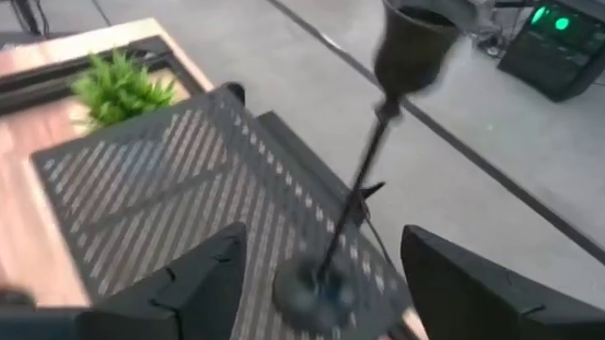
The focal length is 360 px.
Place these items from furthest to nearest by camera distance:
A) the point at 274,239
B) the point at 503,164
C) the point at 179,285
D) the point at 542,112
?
the point at 542,112, the point at 503,164, the point at 274,239, the point at 179,285

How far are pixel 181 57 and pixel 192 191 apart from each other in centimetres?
44.1

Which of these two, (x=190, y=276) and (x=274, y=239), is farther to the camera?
(x=274, y=239)

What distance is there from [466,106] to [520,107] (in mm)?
353

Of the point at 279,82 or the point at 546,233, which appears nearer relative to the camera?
the point at 546,233

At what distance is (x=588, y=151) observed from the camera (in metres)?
1.997

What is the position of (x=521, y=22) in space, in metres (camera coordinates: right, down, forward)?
(1.652, -1.116, 2.764)

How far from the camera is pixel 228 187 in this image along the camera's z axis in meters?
0.339

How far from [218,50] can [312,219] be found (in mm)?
2069

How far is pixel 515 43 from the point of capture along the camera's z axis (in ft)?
7.714

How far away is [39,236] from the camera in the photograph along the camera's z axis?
16.55 inches

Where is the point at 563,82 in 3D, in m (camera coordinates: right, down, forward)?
(1.587, -0.531, 2.219)

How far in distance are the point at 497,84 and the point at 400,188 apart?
1208 millimetres

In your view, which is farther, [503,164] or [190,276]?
[503,164]

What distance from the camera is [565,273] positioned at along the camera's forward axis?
146.9 cm

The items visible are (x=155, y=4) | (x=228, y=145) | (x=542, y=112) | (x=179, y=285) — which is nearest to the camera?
(x=179, y=285)

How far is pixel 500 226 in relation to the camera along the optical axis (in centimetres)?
158.2

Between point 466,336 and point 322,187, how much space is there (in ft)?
0.930

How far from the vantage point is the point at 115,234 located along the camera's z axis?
0.957ft

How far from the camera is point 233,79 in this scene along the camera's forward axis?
201.0 cm

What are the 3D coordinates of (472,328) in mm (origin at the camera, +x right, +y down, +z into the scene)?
(33, 31, 70)

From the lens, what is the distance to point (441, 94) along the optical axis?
2168 millimetres

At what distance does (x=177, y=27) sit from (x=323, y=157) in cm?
136.8
